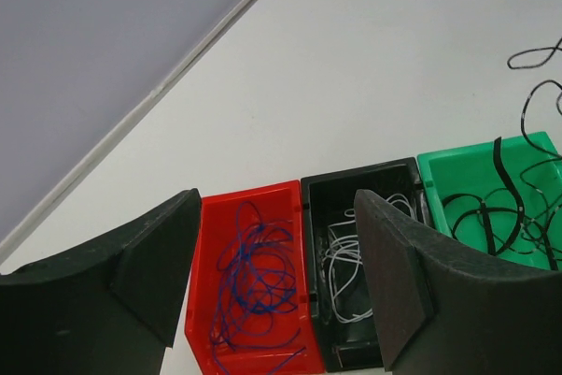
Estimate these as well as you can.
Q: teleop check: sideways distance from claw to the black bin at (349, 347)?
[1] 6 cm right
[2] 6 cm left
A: 1
